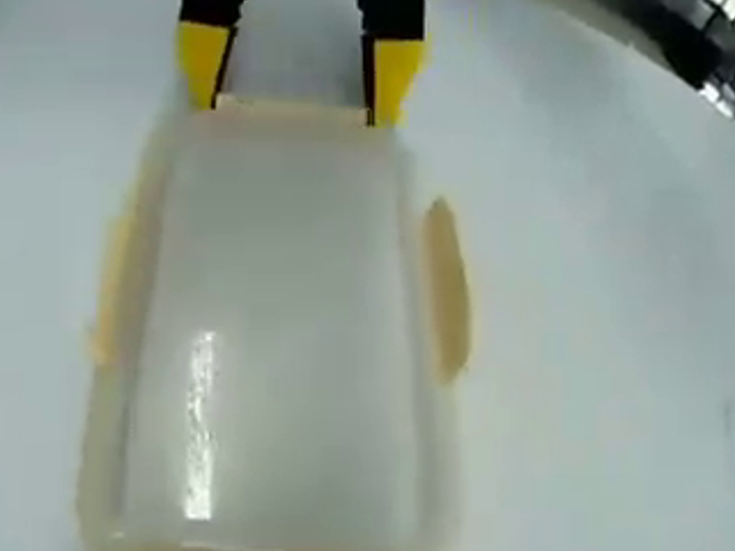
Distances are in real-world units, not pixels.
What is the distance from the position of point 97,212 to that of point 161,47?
126 millimetres

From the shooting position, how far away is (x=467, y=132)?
0.25 meters

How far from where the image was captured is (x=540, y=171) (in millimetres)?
255

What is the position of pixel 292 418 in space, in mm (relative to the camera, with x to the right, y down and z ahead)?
(-22, 43, 140)

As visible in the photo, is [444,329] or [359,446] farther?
[444,329]

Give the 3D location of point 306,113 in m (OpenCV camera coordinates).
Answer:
(-0.025, -0.077, 0.219)

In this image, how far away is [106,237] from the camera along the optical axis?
157 millimetres

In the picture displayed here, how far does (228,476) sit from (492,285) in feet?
0.41

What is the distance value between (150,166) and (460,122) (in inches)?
6.33

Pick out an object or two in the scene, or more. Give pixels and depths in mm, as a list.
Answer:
- container (272, 368): 147 mm

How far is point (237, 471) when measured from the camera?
0.414ft

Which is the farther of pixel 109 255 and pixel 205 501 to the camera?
pixel 109 255

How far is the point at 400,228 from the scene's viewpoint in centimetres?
19.6

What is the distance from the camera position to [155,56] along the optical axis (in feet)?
0.74

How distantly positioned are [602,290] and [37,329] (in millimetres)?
238

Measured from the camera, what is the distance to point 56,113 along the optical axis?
0.19 metres

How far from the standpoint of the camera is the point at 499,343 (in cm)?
18.0

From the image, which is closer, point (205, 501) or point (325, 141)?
point (205, 501)
